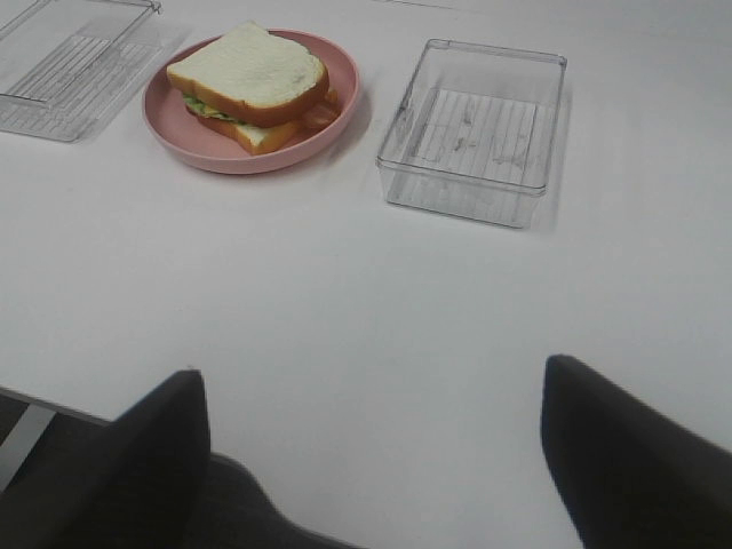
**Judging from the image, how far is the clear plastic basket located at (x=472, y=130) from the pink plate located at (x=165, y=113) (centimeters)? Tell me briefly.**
Approximately 29.0 cm.

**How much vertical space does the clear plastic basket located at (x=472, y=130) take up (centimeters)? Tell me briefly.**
I'd say 4.2 cm.

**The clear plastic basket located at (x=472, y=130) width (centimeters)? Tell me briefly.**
roughly 14.8 cm

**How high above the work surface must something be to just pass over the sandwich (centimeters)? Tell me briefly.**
Its top is 5.3 cm up.

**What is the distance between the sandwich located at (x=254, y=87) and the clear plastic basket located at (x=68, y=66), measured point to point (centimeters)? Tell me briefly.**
About 24.8 cm.

